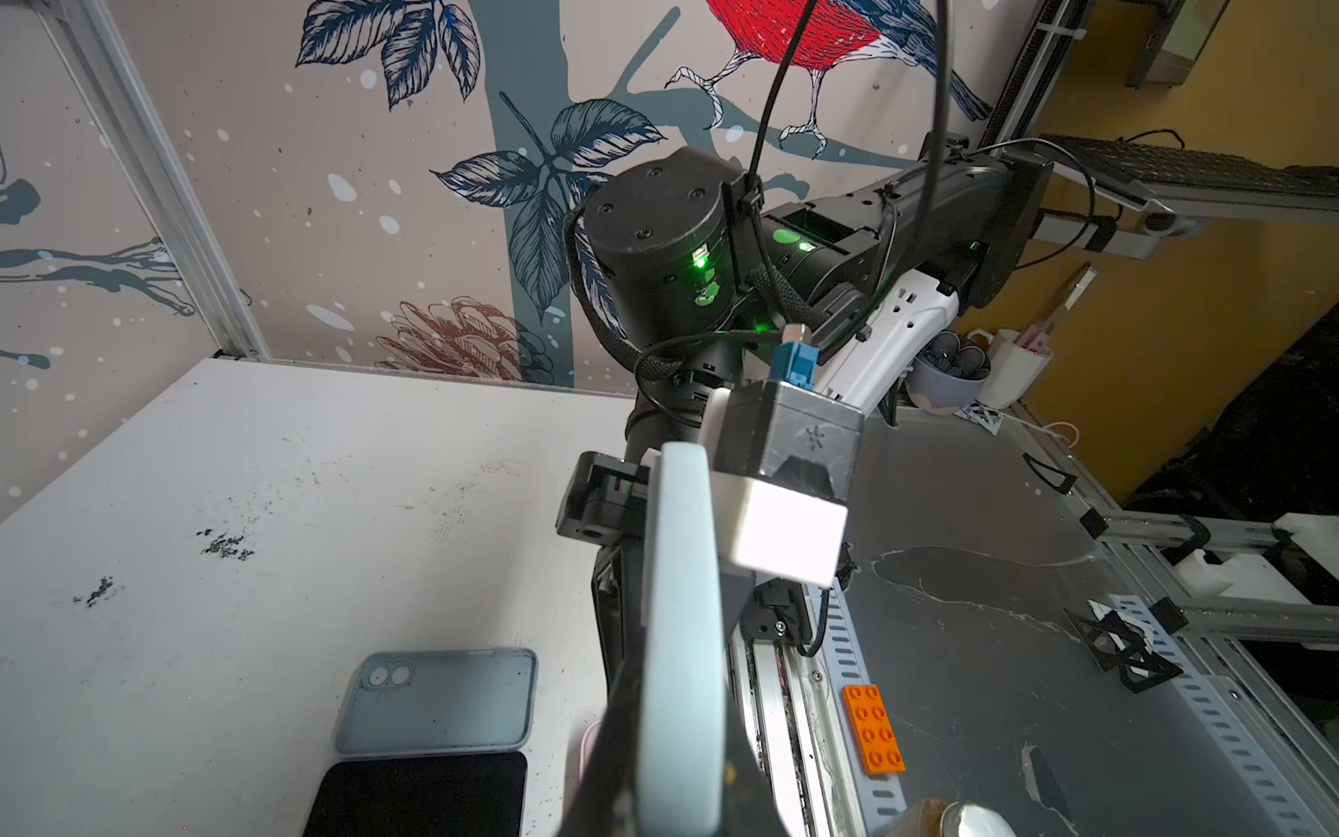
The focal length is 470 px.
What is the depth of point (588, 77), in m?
0.515
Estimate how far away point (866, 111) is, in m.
0.546
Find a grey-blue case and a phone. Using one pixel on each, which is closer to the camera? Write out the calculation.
Grey-blue case: at (457, 704), depth: about 39.9 cm
Phone: at (420, 794), depth: about 35.0 cm
Compare the depths: 35.0 < 39.9
Answer: phone
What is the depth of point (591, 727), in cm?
39.6
